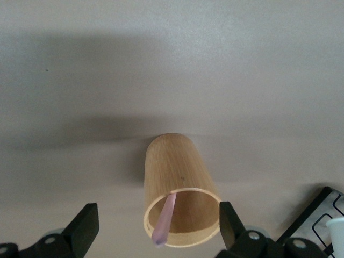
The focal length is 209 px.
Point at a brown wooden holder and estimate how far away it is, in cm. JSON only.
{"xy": [180, 185], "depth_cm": 19.6}
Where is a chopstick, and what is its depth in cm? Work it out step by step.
Location: (164, 220)
Endpoints: (157, 246), (170, 194)
Apparent size = sqrt((170 - 157)^2 + (246 - 194)^2) = 54 px
True size ≈ 4.4 cm
Depth = focal length * true size / apparent size = 209 * 4.4 / 54 = 17.0 cm
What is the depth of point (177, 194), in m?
0.29
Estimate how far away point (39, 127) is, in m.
0.28
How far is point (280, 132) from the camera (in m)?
0.32
